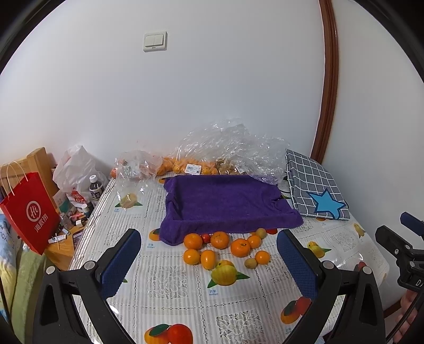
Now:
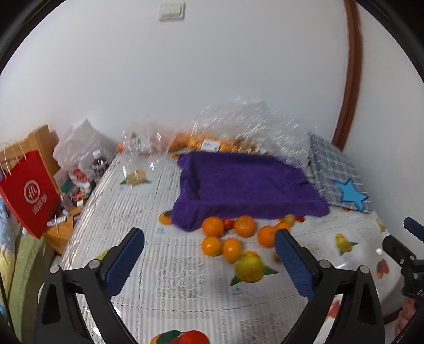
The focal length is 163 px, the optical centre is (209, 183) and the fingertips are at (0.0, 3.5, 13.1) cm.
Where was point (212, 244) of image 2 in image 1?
[192, 255]
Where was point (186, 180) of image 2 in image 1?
[171, 203]
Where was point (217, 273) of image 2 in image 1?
[197, 278]
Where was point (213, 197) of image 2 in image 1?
[194, 216]
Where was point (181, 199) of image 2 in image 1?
[166, 218]
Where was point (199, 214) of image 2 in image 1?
[181, 231]
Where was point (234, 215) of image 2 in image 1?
[211, 231]
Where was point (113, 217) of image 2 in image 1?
[111, 235]
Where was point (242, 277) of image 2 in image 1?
[217, 281]
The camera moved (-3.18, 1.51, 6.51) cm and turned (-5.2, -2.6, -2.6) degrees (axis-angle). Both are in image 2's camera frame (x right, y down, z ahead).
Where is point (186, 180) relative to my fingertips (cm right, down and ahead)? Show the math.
Match in image 1: (171, 203)
Lens distortion: small
Without the rotation = (171, 203) rotated by (5.2, 2.6, 2.6) degrees = (178, 186)
Shift in x = 178 − 186 = -8 px, too small to triangulate
Depth ≈ 35.7 cm
Right of the camera = (x − centre x) × depth ÷ focal length = (186 − 209) × 35.7 ÷ 163 = -5.0 cm
Down from the camera = (y − centre y) × depth ÷ focal length = (180 − 183) × 35.7 ÷ 163 = -0.7 cm
From the fingertips = (right, down, depth) − fingertips = (-5.0, -0.7, 35.7) − (0.0, 3.5, 13.1) = (-5.0, -4.2, 22.6) cm
Between the fingers? no
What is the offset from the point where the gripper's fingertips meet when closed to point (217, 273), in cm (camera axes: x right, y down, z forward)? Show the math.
Match in image 1: (197, 278)
Lens distortion: too large to triangulate
Depth ≈ 23.3 cm
Right of the camera ≈ 1.3 cm
Down from the camera ≈ 14.4 cm
From the fingertips = (right, down, depth) − fingertips = (1.3, 14.4, 23.3) − (0.0, 3.5, 13.1) = (1.3, 10.9, 10.2) cm
Between the fingers? no
